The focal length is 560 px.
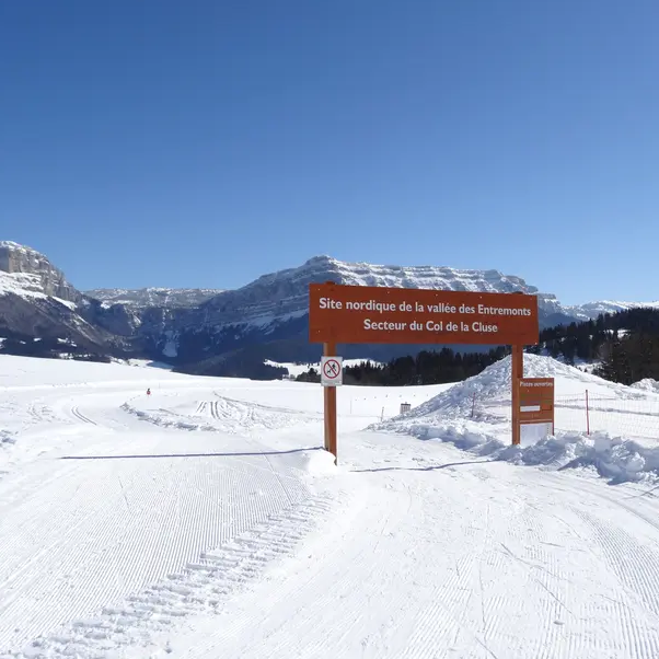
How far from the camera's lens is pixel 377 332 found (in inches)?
532

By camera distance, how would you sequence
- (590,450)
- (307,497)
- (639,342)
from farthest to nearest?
(639,342) > (590,450) > (307,497)

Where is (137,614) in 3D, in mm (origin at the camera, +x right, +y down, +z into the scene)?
(-1503, 2235, 4399)

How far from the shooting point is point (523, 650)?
3.98 meters

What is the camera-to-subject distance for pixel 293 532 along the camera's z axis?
6.49 m

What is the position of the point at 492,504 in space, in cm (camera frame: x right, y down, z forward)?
(247, 265, 844)

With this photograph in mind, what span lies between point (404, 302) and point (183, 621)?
10.4 metres

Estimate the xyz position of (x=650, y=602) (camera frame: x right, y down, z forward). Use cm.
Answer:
(282, 240, 487)

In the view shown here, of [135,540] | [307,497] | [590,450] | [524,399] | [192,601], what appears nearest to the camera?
[192,601]

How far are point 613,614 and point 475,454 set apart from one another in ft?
29.9

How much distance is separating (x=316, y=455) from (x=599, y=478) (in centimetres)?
537

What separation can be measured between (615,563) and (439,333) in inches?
336

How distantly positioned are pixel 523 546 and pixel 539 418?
339 inches

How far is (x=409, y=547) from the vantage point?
6260 mm

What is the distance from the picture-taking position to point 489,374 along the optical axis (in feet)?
90.4

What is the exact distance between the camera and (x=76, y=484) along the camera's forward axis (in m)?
8.41

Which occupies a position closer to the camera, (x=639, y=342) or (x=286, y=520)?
(x=286, y=520)

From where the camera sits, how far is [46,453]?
1065 cm

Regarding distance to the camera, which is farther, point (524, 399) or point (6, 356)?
point (6, 356)

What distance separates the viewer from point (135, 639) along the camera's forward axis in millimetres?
3995

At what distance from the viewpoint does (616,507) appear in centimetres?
822

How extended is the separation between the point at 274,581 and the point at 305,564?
55cm

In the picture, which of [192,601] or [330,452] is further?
[330,452]
